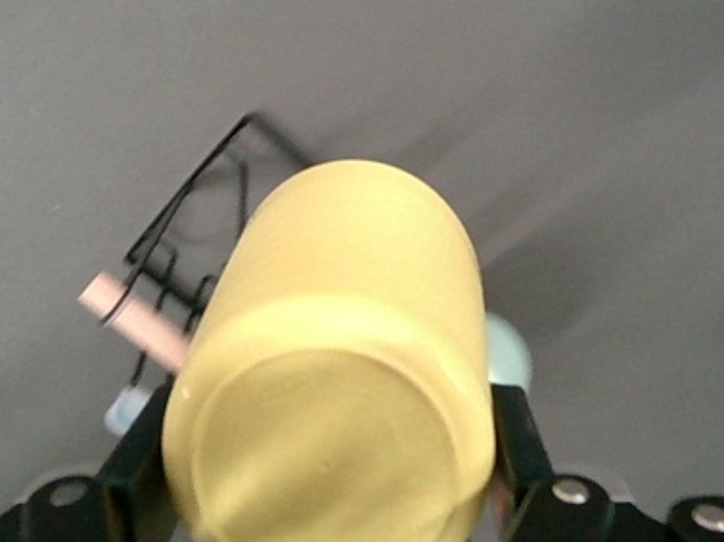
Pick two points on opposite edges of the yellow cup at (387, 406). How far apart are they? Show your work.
True size ≈ 5.6 cm
Endpoints: (200, 329), (492, 450)
Apparent size = √((492 − 200)² + (450 − 329)²) = 316 px
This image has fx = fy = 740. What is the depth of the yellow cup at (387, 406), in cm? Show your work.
Distance = focal length × true size / apparent size = 740 × 5.6 / 316 = 13.1 cm
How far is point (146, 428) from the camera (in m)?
0.14
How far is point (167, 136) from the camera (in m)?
0.48
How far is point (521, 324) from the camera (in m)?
0.54
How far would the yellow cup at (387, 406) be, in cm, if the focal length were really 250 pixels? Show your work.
Distance = focal length × true size / apparent size = 250 × 5.6 / 316 = 4.4 cm
